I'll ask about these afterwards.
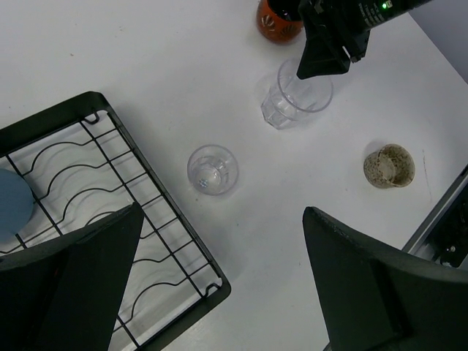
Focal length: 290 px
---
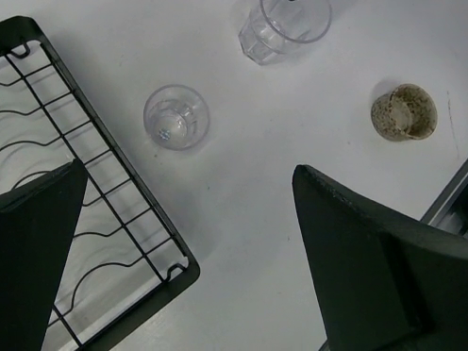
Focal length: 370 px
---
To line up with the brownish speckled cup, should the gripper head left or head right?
right

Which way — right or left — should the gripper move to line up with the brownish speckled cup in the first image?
right

